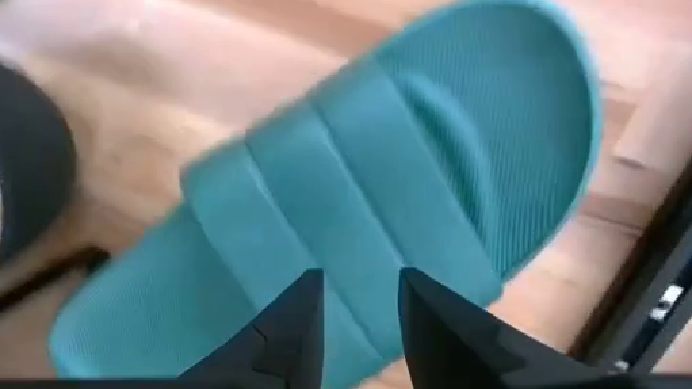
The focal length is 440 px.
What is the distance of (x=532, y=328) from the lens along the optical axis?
20.2 cm

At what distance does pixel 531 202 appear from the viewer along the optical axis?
0.17 metres

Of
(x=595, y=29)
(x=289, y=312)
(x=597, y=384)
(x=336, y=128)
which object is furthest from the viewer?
(x=595, y=29)

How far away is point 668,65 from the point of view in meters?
0.17

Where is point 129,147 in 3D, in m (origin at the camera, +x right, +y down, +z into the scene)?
(-0.105, -0.023, 0.208)

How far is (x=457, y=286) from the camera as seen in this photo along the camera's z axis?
14.7 centimetres

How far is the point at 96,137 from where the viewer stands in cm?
20.9

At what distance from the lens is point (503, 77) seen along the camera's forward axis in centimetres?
15.7

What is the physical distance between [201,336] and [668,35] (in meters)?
0.23

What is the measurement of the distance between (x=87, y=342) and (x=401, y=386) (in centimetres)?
16.0

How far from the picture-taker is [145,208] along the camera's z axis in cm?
21.5

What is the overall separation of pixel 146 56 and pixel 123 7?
2.2cm

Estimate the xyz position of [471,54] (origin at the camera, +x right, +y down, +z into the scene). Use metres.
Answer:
(0.044, -0.049, 0.158)

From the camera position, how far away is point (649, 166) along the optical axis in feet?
0.58

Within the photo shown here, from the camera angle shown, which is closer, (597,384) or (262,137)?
(597,384)

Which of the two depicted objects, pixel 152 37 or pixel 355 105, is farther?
pixel 152 37

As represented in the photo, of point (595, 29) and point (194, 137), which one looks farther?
point (194, 137)

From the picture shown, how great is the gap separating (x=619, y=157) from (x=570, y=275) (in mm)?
53

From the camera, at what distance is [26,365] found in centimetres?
25.3

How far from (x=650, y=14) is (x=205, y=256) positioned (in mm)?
198

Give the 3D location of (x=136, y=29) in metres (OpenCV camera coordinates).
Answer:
(-0.094, -0.074, 0.193)

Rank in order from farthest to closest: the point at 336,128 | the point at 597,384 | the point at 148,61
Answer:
the point at 148,61, the point at 336,128, the point at 597,384

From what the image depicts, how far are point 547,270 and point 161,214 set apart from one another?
0.18m
